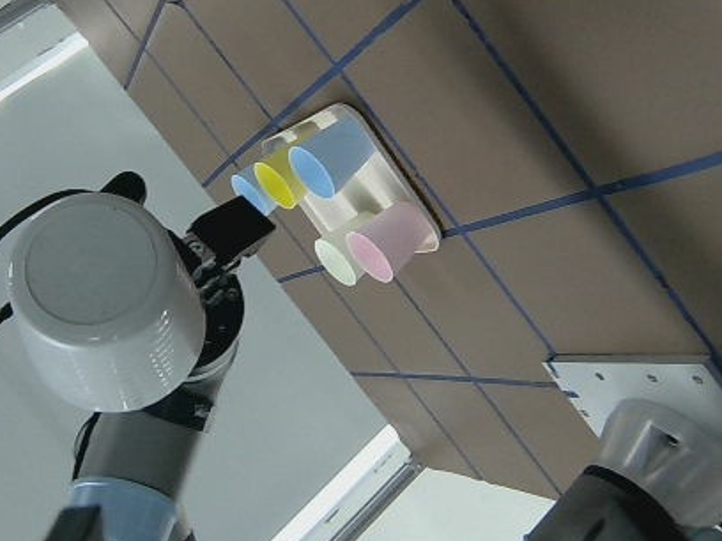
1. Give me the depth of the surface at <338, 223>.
around 4.0 ft
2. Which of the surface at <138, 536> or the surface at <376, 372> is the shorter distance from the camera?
the surface at <138, 536>
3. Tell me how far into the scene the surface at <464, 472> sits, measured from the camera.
around 5.1 ft
